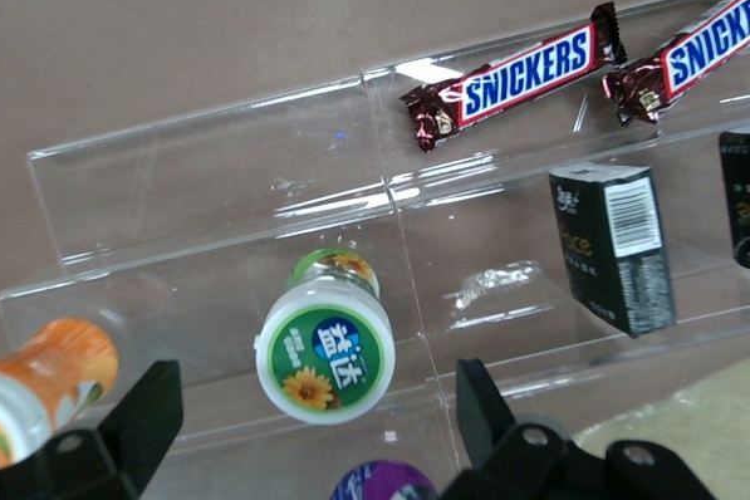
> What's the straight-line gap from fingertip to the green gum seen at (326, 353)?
32 millimetres
